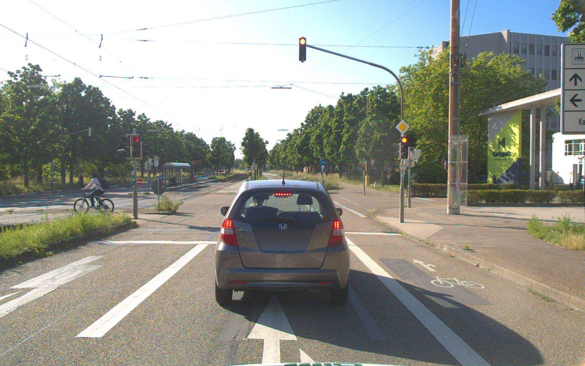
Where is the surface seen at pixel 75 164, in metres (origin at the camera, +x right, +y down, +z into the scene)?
(-31.33, -2.07, 69.42)

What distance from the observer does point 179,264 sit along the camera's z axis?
899 centimetres

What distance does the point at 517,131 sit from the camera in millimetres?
48743

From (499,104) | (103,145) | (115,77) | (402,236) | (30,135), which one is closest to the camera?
(402,236)

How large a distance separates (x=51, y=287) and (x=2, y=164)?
58689 mm

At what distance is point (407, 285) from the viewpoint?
7.47 meters

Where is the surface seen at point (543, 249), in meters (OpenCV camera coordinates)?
(5.49, 1.47, 10.98)

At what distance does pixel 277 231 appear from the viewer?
5.69 metres

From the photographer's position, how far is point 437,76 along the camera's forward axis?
53859 millimetres

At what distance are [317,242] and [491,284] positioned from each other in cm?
354

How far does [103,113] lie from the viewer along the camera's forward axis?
218ft

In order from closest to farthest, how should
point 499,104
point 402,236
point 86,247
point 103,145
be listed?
point 86,247, point 402,236, point 499,104, point 103,145

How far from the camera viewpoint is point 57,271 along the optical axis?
8.16 m

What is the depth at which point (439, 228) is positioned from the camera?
16.3 m

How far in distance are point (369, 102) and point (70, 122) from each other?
39.4 metres

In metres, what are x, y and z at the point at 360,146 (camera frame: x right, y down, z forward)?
(7.13, -3.59, 55.59)

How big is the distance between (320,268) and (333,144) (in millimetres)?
71671

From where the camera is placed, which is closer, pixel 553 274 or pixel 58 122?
pixel 553 274

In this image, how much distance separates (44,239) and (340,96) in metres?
70.8

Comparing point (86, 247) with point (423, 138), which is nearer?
point (86, 247)

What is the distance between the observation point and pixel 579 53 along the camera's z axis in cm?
1017

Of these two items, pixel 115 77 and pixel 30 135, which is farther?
pixel 30 135

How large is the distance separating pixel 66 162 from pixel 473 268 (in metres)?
75.7
